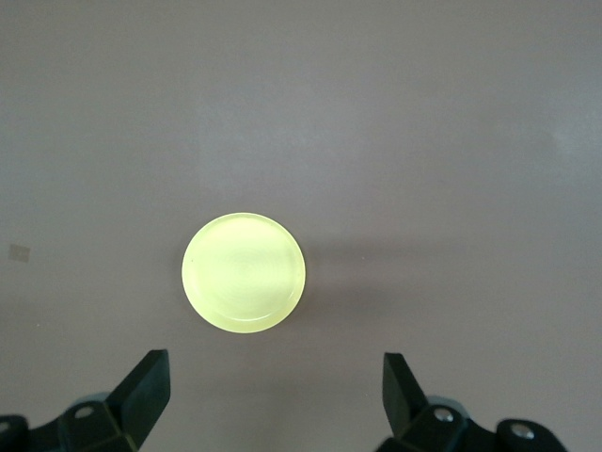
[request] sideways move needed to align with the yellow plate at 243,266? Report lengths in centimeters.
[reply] Left by 8 centimetres
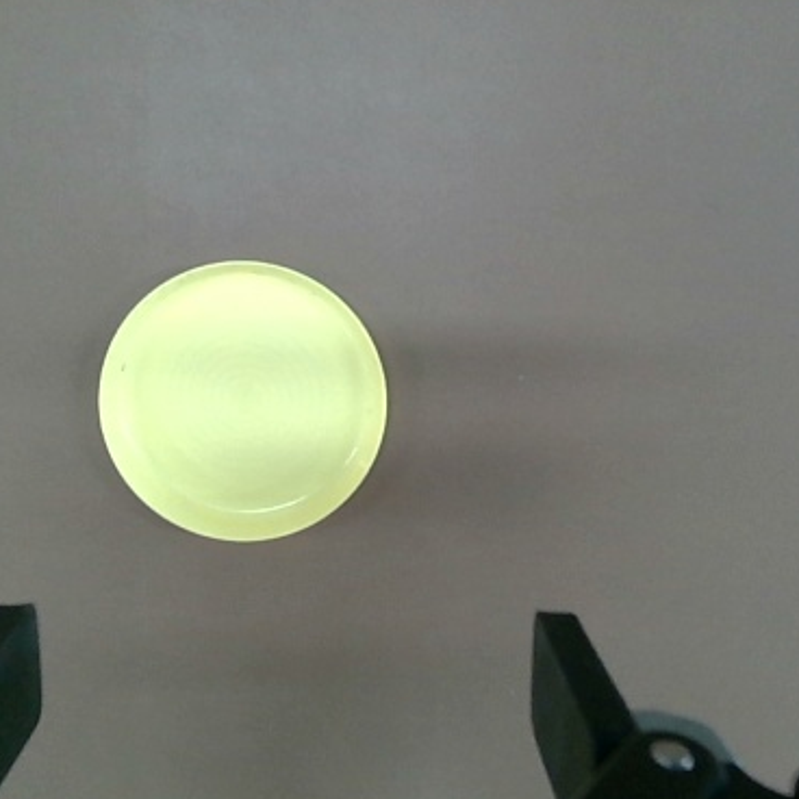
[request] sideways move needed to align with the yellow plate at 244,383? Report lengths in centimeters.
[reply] Left by 5 centimetres
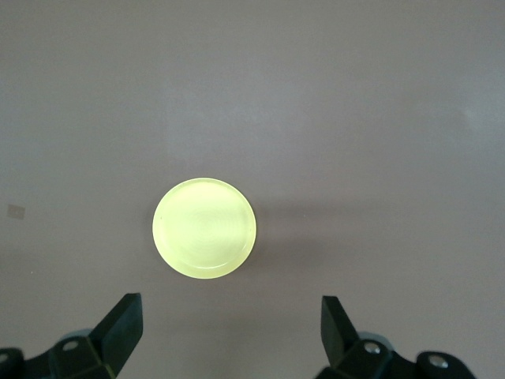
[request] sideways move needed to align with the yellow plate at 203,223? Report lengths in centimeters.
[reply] Left by 8 centimetres
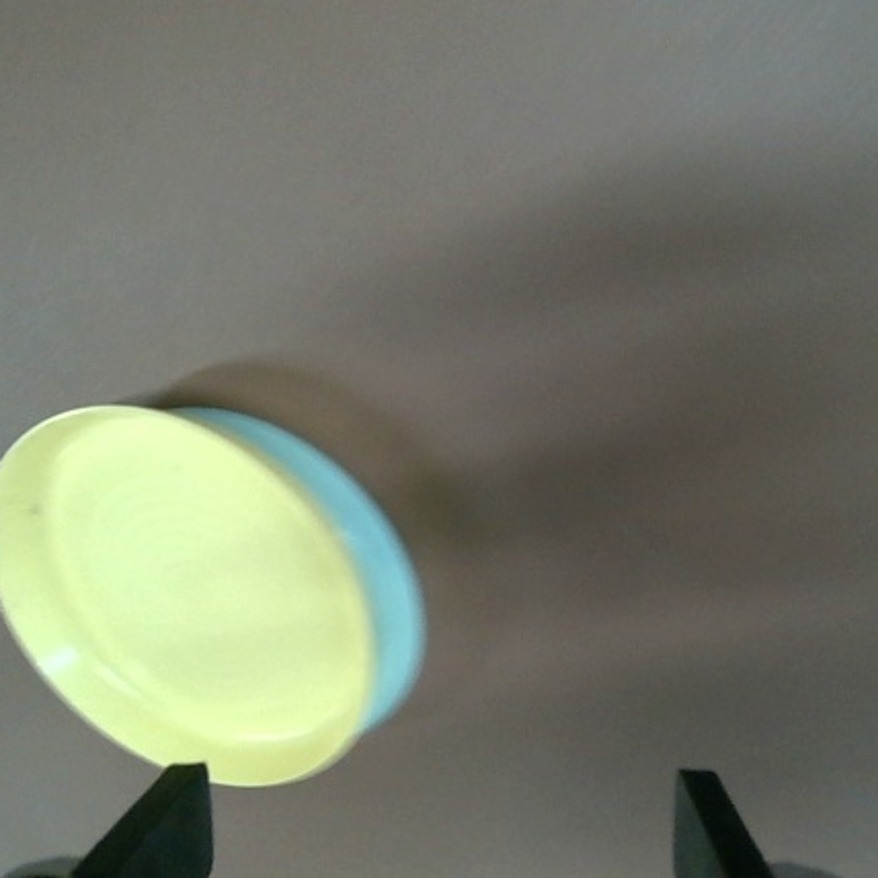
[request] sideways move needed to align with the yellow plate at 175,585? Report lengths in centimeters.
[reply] Left by 13 centimetres
